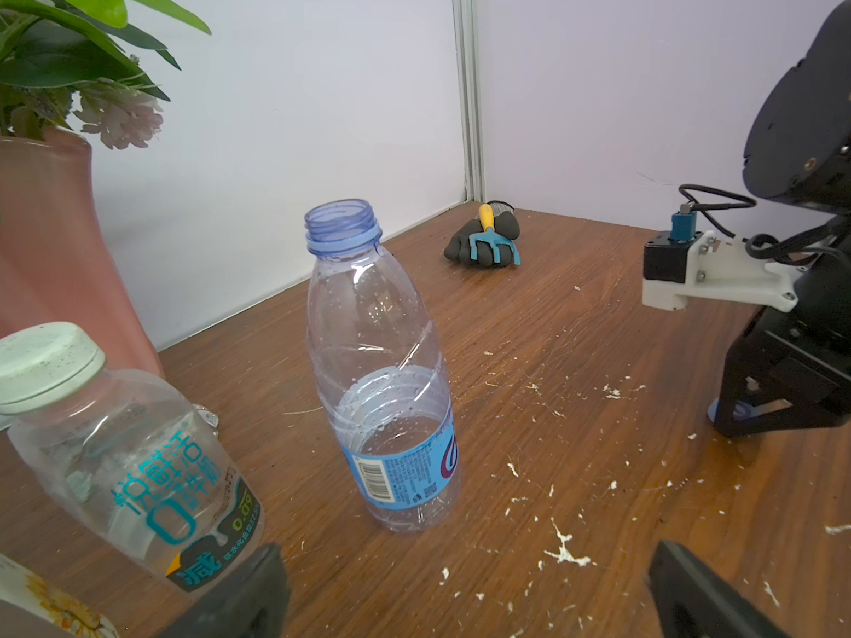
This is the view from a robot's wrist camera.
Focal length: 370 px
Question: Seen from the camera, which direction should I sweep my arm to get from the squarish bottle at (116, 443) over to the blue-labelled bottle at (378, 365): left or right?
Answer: Right

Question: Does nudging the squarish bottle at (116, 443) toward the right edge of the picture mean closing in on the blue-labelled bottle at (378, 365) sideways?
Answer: Yes

